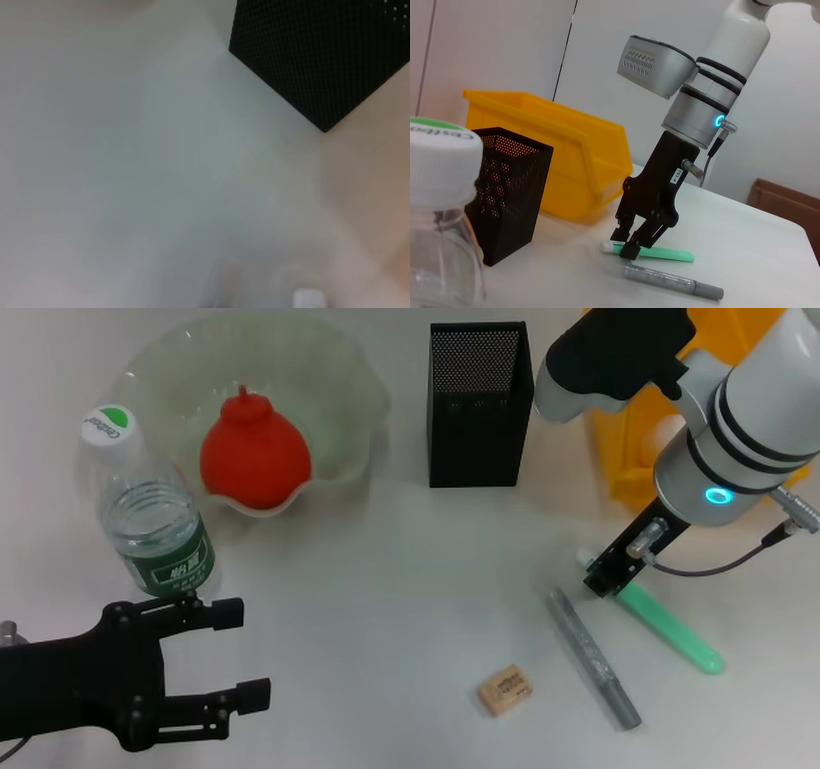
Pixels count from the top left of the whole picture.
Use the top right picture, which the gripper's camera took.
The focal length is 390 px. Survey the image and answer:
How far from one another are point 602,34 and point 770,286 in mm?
609

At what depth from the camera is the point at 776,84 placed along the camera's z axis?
2341 millimetres

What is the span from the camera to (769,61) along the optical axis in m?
2.323

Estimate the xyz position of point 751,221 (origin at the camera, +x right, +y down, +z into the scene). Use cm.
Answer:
(25.1, 11.6, 69.9)

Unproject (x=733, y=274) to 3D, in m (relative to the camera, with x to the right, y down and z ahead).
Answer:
(0.150, 0.145, 0.481)

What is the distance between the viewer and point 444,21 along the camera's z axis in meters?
0.535

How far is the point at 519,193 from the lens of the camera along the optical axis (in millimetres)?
364

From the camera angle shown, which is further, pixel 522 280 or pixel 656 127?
pixel 656 127

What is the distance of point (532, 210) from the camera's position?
15.76 inches

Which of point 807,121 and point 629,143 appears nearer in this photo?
point 629,143

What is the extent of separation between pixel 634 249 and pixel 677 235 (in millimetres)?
139

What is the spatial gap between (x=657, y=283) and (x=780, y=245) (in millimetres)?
307

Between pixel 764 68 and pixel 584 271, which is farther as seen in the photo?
pixel 764 68

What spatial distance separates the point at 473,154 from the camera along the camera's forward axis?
11.7 centimetres

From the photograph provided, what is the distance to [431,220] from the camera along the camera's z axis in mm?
115

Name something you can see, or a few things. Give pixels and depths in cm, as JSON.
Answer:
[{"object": "pen holder", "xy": [506, 193], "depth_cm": 34.5}, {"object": "art knife", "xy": [666, 254], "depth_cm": 46.7}]

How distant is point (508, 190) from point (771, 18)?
7.630 ft

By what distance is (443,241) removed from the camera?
0.398ft
